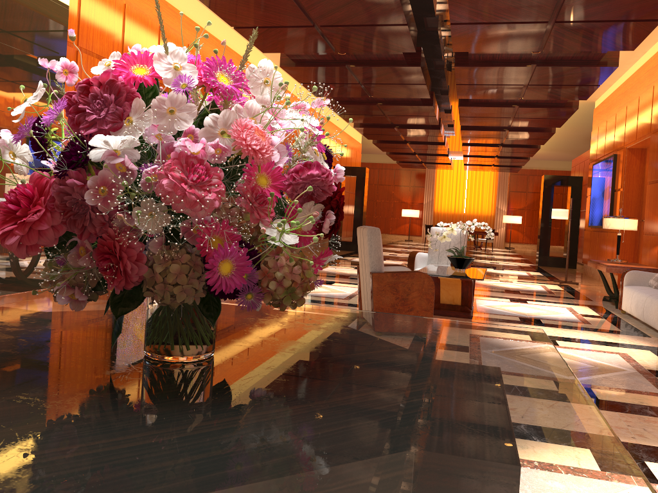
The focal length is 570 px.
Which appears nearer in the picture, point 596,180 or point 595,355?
point 595,355

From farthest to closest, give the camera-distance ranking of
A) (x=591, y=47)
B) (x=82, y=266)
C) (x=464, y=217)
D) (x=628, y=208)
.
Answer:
1. (x=464, y=217)
2. (x=628, y=208)
3. (x=591, y=47)
4. (x=82, y=266)

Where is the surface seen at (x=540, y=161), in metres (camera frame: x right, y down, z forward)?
(9.85, -2.90, 26.50)

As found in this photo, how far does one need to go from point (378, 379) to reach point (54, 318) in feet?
2.84

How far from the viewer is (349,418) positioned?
2.83ft

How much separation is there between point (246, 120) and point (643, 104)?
34.0 ft

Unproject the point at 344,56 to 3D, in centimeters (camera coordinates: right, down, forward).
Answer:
(22, -245, 836)

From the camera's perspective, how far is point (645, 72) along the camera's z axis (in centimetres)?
970

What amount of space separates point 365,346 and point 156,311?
0.50 metres

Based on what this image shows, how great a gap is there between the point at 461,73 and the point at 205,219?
817 centimetres

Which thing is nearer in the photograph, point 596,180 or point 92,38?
point 92,38

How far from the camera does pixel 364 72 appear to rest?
8849mm

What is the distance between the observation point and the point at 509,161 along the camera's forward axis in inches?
778

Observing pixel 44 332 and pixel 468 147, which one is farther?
pixel 468 147

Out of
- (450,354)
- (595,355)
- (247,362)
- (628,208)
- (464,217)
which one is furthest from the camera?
(464,217)

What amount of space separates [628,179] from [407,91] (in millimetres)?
4500

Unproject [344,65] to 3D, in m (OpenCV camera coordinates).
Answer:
(0.23, -2.38, 8.56)

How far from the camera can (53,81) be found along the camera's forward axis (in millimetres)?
5713

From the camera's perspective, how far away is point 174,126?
3.11 ft

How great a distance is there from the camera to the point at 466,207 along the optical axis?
27143 mm

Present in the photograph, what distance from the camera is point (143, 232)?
3.10 feet

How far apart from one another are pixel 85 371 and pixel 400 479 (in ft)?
2.04

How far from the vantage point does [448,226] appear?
27.4 meters
